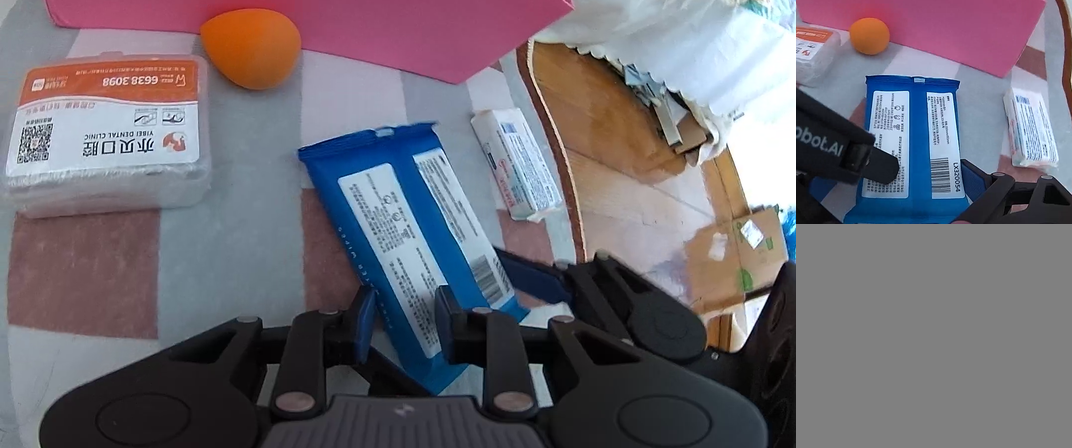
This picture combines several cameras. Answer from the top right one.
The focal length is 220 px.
depth check: the blue wipes pack at (x=912, y=133) vs the pink box at (x=912, y=6), which is farther
Format: JSON
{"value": "pink box"}
Ranking point (x=1010, y=167) and point (x=1047, y=4) by distance from the camera, which comes out farther? Format: JSON
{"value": "point (x=1047, y=4)"}
For this image, determine the depth of point (x=849, y=193). Use metres. Format: JSON
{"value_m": 0.138}
Could you check which is nearer to the camera, point (x=960, y=178) or point (x=972, y=214)? Format: JSON
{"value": "point (x=972, y=214)"}
What depth does the camera see point (x=1003, y=49) at (metres)? Format: JSON
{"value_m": 0.212}
Estimate the camera's range to point (x=919, y=165). Use metres. Format: JSON
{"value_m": 0.130}
